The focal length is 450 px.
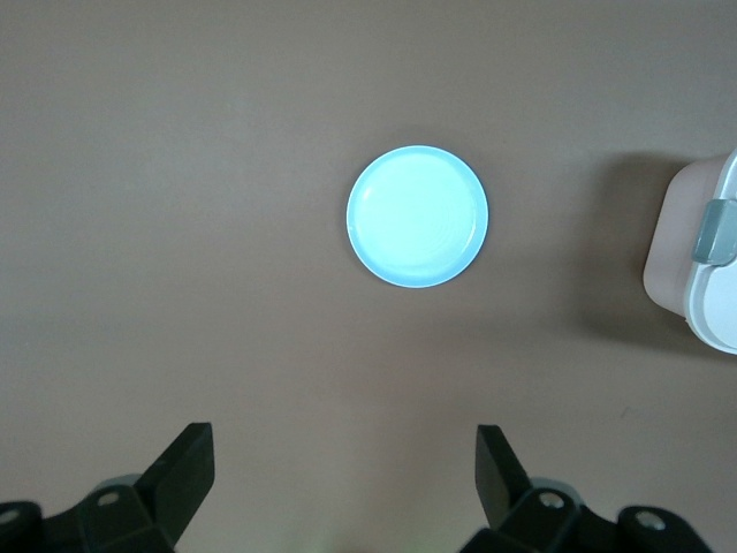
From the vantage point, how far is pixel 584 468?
0.659m

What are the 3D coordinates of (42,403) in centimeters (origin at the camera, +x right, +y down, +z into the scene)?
(-50.3, 18.6, 67.4)

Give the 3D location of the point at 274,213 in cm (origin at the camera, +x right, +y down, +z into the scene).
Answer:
(-13.4, -9.3, 61.3)

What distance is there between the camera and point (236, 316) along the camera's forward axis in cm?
63.9

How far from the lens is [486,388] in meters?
0.644

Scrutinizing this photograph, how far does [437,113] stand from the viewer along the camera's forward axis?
585 millimetres

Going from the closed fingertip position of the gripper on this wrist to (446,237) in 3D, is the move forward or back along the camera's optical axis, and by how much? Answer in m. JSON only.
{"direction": "forward", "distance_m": 0.439}

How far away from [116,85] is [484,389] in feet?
2.158

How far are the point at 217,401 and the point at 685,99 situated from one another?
76.4 centimetres

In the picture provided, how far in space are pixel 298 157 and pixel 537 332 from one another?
40.9 centimetres

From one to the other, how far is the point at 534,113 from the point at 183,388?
0.627m

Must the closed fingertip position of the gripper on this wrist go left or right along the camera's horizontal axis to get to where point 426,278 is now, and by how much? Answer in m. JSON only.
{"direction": "right", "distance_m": 0.084}

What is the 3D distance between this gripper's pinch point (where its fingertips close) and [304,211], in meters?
0.481

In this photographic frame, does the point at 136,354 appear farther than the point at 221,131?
Yes

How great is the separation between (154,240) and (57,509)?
47.0 cm

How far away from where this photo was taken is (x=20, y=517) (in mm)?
96

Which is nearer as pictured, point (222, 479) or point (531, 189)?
point (531, 189)

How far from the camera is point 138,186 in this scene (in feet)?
2.015

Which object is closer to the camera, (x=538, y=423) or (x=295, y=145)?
(x=295, y=145)

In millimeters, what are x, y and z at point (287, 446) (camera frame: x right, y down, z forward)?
(-128, 248, 670)

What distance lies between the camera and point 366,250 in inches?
23.84

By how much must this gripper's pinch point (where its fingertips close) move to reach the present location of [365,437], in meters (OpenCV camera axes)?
(0.001, 0.169, 0.499)

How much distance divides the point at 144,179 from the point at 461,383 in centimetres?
52.9

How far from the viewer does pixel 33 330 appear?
65.5cm

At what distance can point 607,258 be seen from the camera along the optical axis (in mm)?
607
